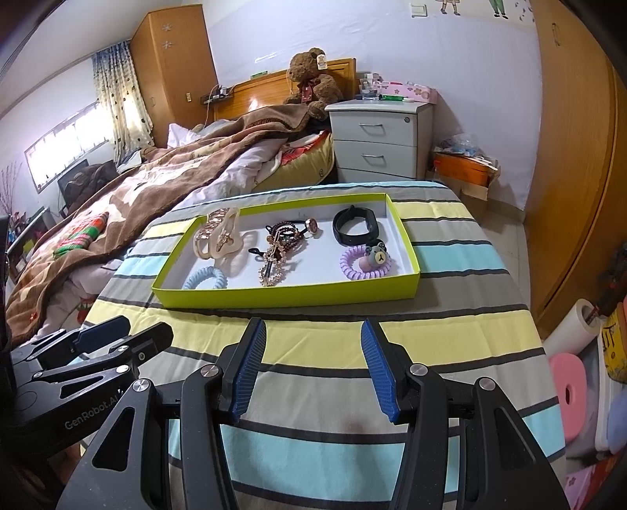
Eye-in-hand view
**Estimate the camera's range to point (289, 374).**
0.176 m.

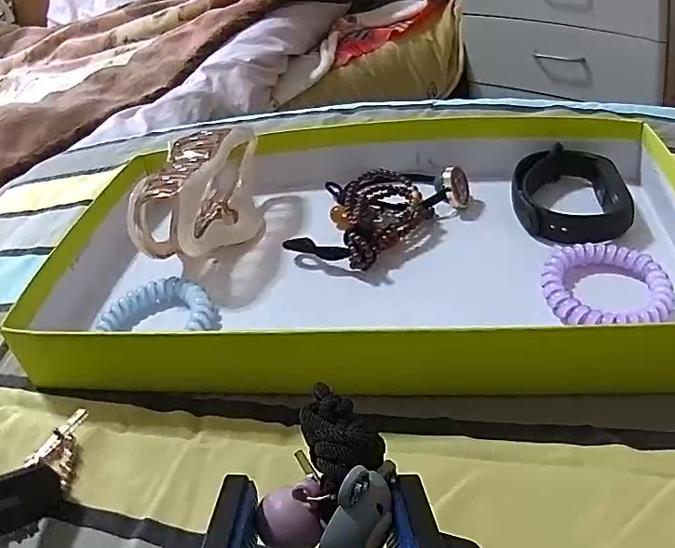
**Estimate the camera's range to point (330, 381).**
0.181 m.

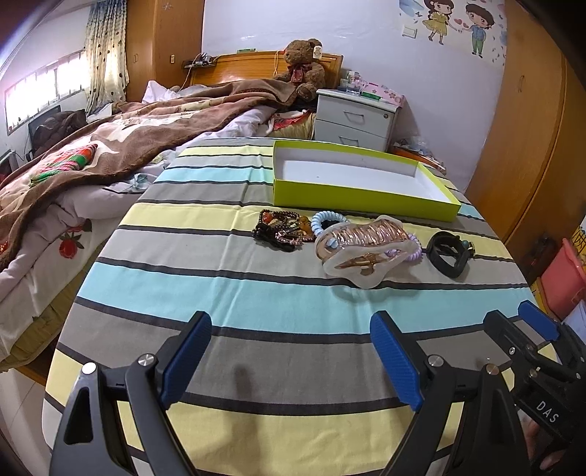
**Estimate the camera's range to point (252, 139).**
0.425 m.

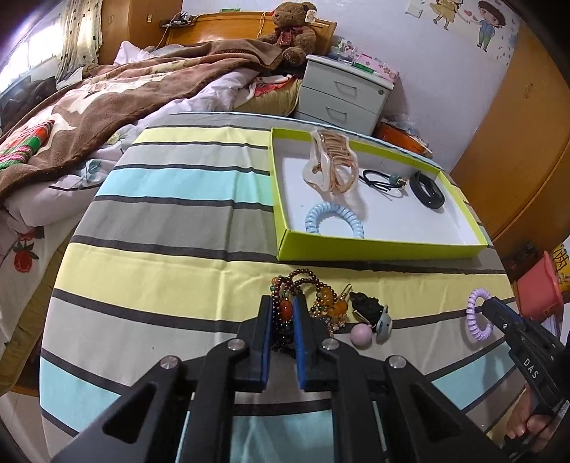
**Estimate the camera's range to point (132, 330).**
0.108 m.

